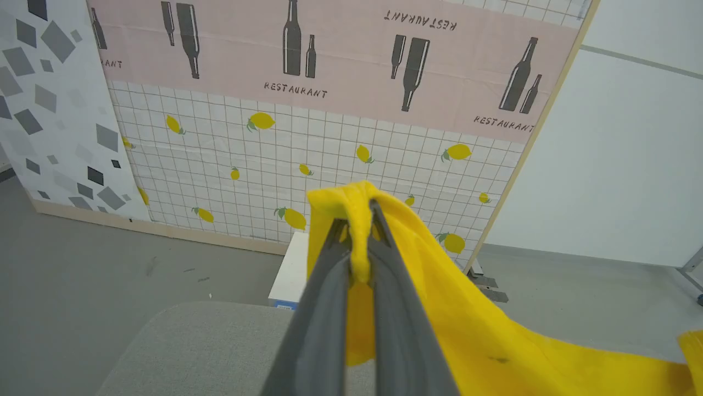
From the viewpoint of this photo, the white box at (288, 270) is 85.8 cm away.
From the viewpoint of this photo, the grid-patterned panel at (329, 138) is 80.0 cm away.
From the viewpoint of this photo, point (189, 220) is 100.4 cm away.
From the viewpoint of this photo, point (144, 333) is 44.9 cm away.
From the viewpoint of this photo, point (179, 217) is 100.1 cm away.
From the viewpoint of this photo, point (280, 94) is 73.9 cm away.
The estimated depth of point (268, 34) from the camera is 66.5 cm.
Measured from the camera, point (509, 224) sits behind point (328, 48) by 47.7 cm.
